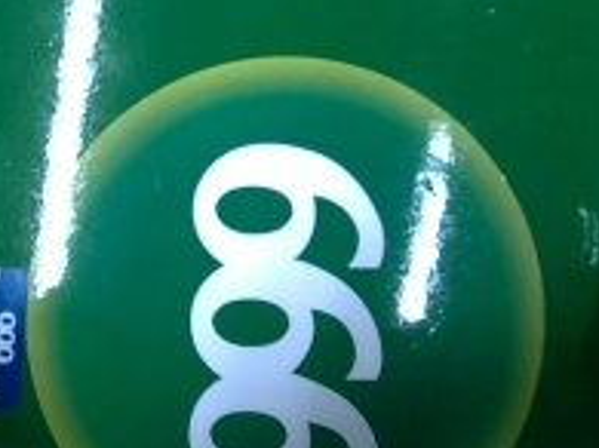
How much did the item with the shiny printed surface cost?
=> Can't tell from the photo
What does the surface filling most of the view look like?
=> Glossy and green, with bright reflections
I want to know how far the point @ (x=290, y=262) is from the camera. Answer in meters. Format: JSON
=> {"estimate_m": 0.073}
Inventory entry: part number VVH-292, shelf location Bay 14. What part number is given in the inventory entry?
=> The part number is VVH-292.
how far away is the surface at (x=26, y=139) from the camera in this shot
Answer in meters. Format: JSON
=> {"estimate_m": 0.069}
the surface at (x=582, y=372) further than 0.04 m from cam
Format: JSON
=> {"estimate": true}
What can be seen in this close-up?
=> A shiny green surface with a yellow-green ringed circle, large white rounded characters, white glare streaks and a small blue patch with white markings at the left edge.
